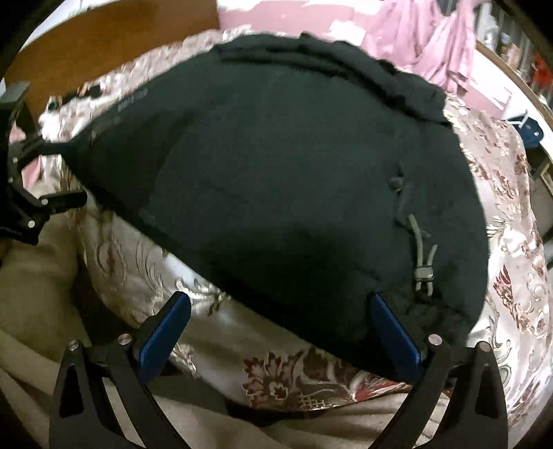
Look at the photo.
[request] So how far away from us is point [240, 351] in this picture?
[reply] Approx. 17.0 cm
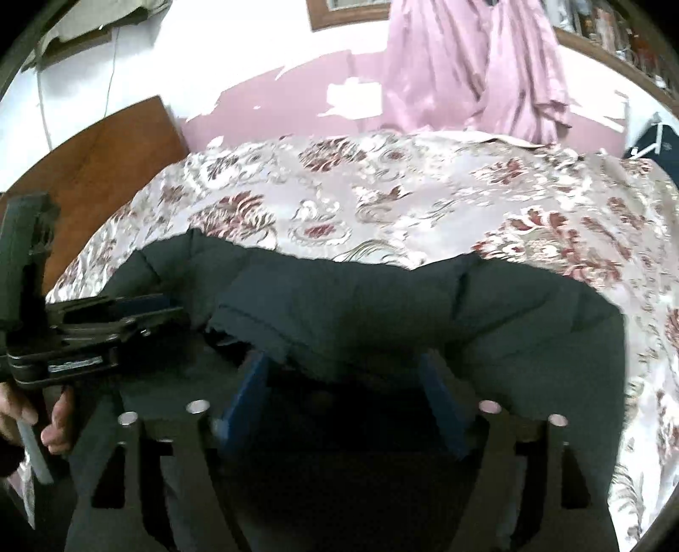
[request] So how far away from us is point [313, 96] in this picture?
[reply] Approx. 79.2 cm
